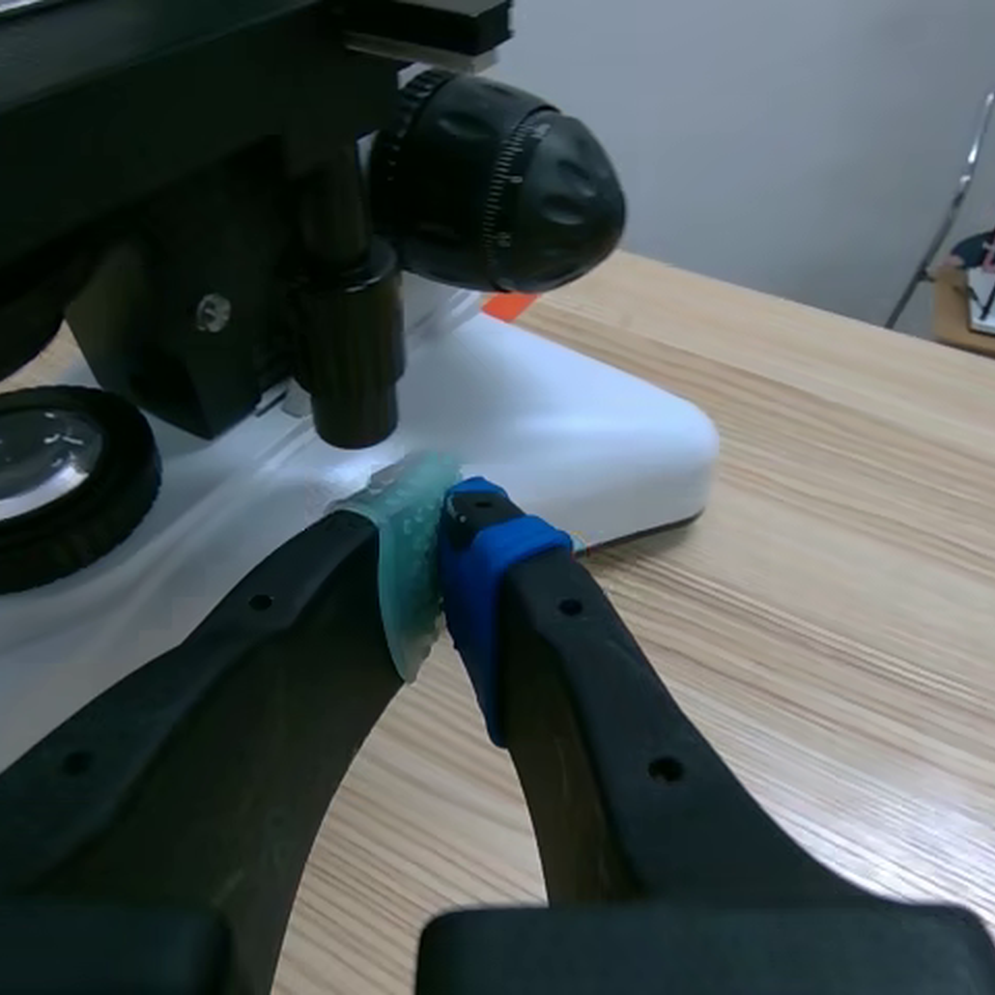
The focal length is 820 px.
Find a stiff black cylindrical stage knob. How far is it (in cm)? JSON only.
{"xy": [349, 334], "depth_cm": 17.9}
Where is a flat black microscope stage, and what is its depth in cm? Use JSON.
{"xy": [50, 86], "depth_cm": 10.4}
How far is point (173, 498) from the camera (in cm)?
20.8
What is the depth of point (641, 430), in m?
0.273
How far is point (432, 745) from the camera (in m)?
0.239
